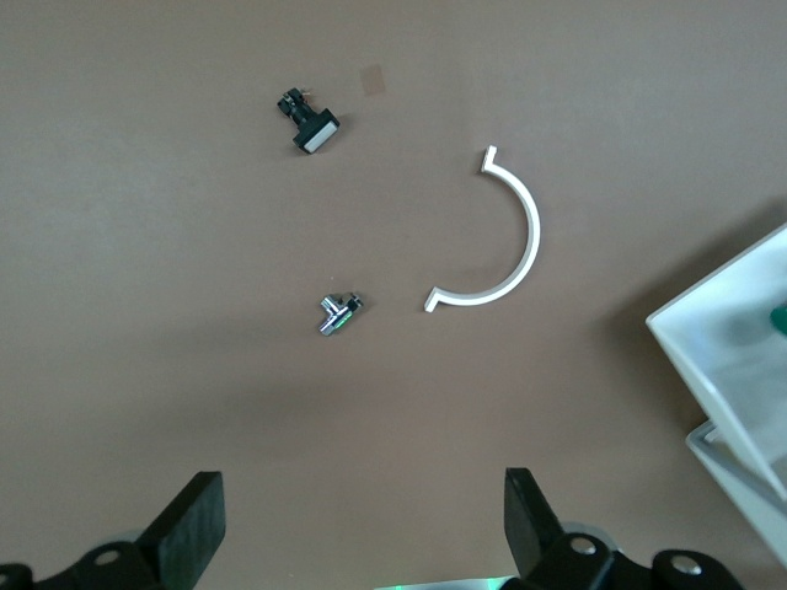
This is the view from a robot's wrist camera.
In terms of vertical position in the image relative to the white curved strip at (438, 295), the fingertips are further down.
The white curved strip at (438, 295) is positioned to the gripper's right.
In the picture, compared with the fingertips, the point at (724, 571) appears lower.
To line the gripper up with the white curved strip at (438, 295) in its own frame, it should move 0.056 m to the right and 0.034 m up.
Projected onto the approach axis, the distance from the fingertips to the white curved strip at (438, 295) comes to 0.383 m.
